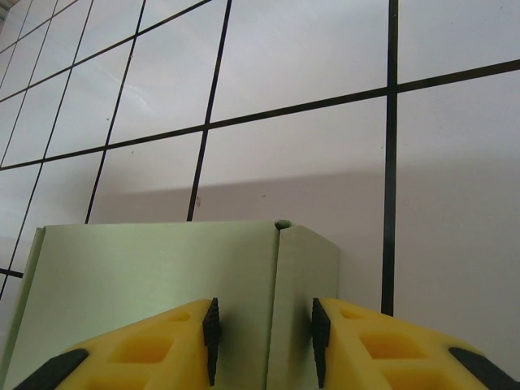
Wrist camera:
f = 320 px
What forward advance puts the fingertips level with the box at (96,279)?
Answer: 3.4 cm
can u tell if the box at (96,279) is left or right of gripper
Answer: Left
